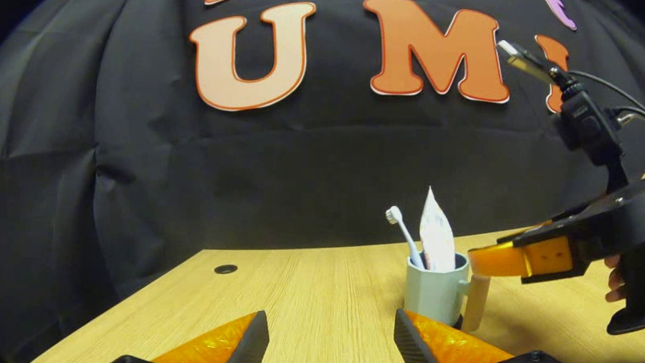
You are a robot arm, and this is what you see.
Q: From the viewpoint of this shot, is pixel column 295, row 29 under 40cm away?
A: No.
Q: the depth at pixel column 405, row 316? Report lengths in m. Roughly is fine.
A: 0.12
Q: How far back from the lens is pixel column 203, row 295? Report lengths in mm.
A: 409
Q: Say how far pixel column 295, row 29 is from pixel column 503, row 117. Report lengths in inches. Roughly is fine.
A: 22
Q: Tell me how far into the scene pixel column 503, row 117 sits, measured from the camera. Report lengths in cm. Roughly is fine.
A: 53
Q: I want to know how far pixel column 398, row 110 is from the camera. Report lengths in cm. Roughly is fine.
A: 53
